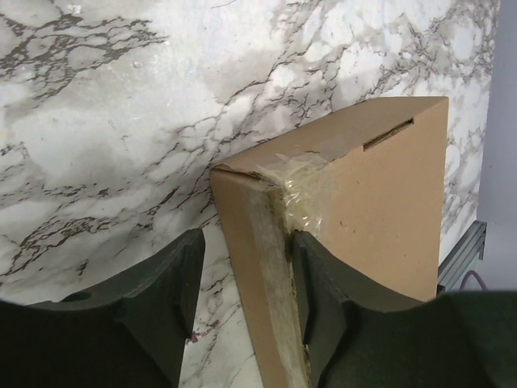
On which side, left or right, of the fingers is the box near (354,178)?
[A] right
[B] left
A

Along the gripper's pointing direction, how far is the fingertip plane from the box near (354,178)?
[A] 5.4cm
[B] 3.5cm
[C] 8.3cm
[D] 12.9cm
B

